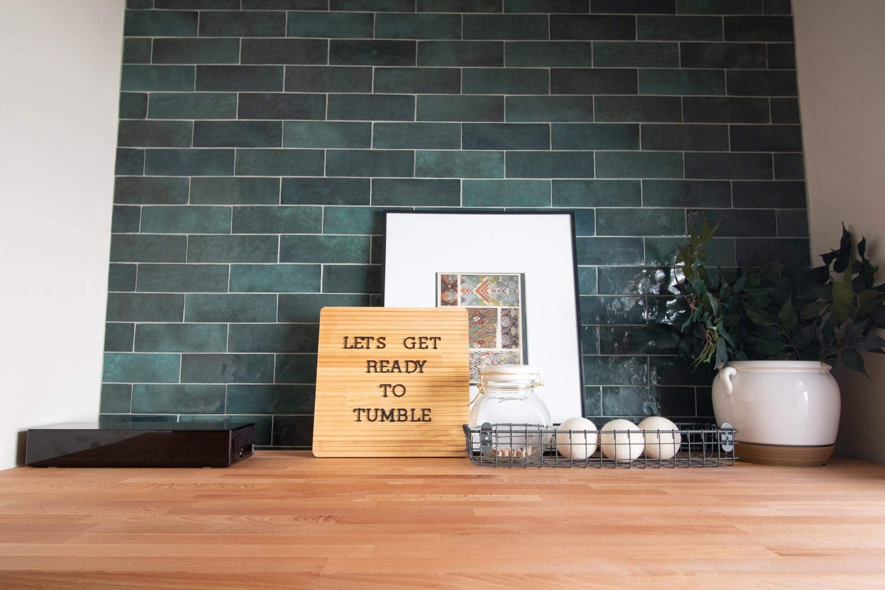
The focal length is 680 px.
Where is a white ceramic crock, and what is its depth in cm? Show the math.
Position in the image: (779, 402)
Opposite edges: (713, 392), (839, 411)
Span in pixels = sqrt((839 - 713)^2 + (411 - 392)^2) = 127 px
Actual span ≈ 20.8 cm
Depth = focal length * actual span / span in pixels = 680 * 20.8 / 127 = 111.4 cm
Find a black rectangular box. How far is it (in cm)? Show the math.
Position in the image: (140, 445)
Opposite edges: (27, 447), (253, 441)
Span in pixels = sqrt((253 - 27)^2 + (447 - 441)^2) = 226 px
Actual span ≈ 36.0 cm
Depth = focal length * actual span / span in pixels = 680 * 36.0 / 226 = 108.3 cm
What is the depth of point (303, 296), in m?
1.341
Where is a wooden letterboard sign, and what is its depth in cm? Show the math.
Position in the image: (391, 383)
Opposite edges: (313, 436), (465, 331)
Span in pixels = sqrt((465 - 313)^2 + (436 - 331)^2) = 185 px
Actual span ≈ 32.6 cm
Depth = focal length * actual span / span in pixels = 680 * 32.6 / 185 = 119.8 cm
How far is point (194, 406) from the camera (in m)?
1.314
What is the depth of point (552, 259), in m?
1.328
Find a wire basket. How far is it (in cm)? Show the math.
Position in the image: (549, 456)
Opposite edges: (466, 446), (732, 446)
Span in pixels = 732 - 466 = 266 px
Actual span ≈ 42.5 cm
Depth = focal length * actual span / span in pixels = 680 * 42.5 / 266 = 108.6 cm
